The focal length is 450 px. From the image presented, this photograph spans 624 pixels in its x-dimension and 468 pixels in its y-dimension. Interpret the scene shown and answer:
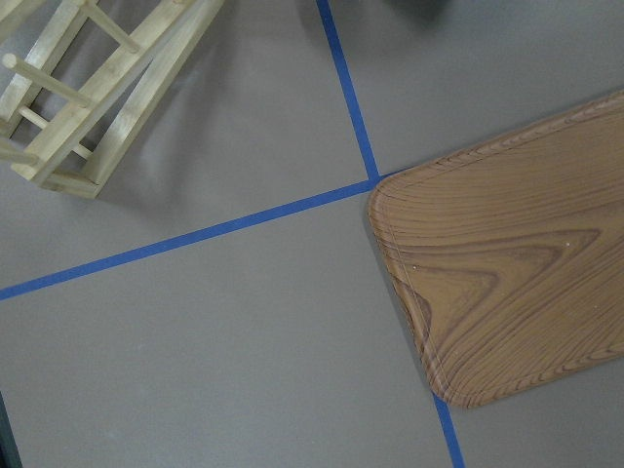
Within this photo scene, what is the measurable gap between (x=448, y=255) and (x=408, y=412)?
146 millimetres

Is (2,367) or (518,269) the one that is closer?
(518,269)

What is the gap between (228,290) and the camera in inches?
16.44

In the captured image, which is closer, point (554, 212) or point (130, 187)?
point (554, 212)

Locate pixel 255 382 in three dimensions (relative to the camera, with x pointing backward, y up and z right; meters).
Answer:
(-0.416, -0.134, -0.052)

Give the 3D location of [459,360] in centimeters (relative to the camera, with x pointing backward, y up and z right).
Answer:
(-39.4, -10.7, 12.8)

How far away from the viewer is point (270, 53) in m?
0.415

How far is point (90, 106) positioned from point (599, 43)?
0.430m

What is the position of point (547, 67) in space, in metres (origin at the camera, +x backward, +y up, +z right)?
(-0.401, 0.150, 0.208)

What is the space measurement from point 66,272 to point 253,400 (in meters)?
0.211

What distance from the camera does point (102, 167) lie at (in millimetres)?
406

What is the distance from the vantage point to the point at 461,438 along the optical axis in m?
0.406

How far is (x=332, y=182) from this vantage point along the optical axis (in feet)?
1.352

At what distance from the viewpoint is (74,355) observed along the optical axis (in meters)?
0.425

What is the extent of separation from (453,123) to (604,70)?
139mm

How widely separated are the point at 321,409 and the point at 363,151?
0.237 meters

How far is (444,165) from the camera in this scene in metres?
0.395

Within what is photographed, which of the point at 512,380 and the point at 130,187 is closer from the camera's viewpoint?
the point at 512,380

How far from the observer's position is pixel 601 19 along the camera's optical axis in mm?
398

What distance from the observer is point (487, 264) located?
1.287ft

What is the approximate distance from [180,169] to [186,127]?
3.9 centimetres
